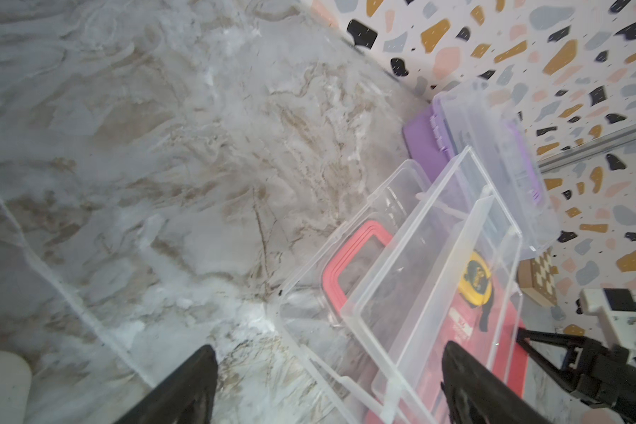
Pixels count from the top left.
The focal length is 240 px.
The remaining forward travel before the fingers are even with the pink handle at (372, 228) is 23 centimeters.
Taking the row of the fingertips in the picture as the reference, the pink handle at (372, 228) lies above it.
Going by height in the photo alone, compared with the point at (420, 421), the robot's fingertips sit higher.
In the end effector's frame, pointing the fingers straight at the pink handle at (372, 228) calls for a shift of 6 centimeters to the right and 7 centimeters down.
